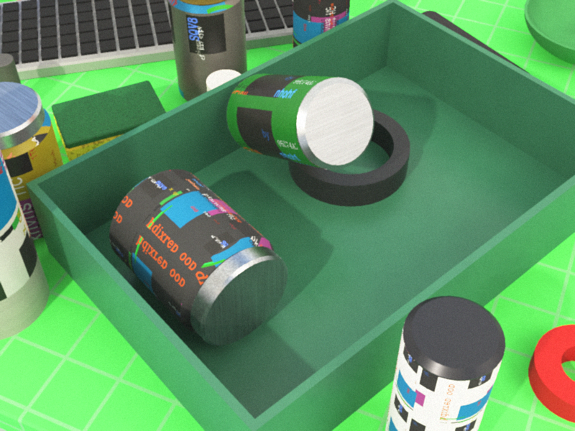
Of the can @ (302, 118) and the sponge @ (104, 116), the shallower in depth is the can.
The z-distance from the camera to the spot at pixel (375, 112) is 70.3 cm.
A string stretched from the can @ (302, 118) to the spot at pixel (384, 365) would measure 17.6 cm.
The camera depth at the spot at pixel (328, 127) is 56.1 cm.
The range from the camera to the jar @ (198, 256) is 51.7 cm.
Of the pair the spot at pixel (384, 365) and the spot at pixel (422, 276), the one farther out is the spot at pixel (422, 276).
